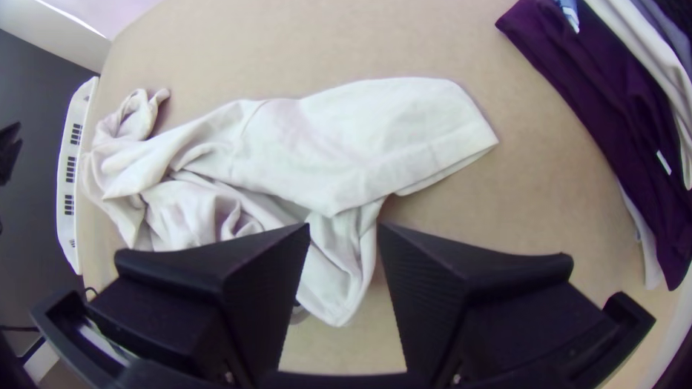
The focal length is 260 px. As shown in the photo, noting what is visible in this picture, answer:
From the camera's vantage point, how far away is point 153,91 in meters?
0.270

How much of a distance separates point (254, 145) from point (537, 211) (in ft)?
0.719

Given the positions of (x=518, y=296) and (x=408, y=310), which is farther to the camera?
(x=408, y=310)

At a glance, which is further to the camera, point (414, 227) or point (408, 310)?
point (414, 227)

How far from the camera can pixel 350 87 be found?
0.575ft

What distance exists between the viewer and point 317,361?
7.63 inches

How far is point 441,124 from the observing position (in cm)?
15.8

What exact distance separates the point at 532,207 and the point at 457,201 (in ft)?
0.206

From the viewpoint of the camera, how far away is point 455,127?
0.515 ft

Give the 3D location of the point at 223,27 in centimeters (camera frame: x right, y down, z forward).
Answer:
(-15.4, -20.2, 23.8)

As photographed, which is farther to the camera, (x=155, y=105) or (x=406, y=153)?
(x=155, y=105)

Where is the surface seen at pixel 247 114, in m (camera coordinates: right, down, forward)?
(-0.078, -0.062, 0.183)

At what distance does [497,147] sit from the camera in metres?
0.162

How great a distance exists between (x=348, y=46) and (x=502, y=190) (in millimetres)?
173

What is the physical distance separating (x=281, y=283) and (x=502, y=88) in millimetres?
198

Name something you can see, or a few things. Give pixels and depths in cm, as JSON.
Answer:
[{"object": "t-shirt", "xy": [287, 149], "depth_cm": 17.3}]

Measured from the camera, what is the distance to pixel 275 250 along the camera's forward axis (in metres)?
0.072

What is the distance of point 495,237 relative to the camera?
0.529 ft
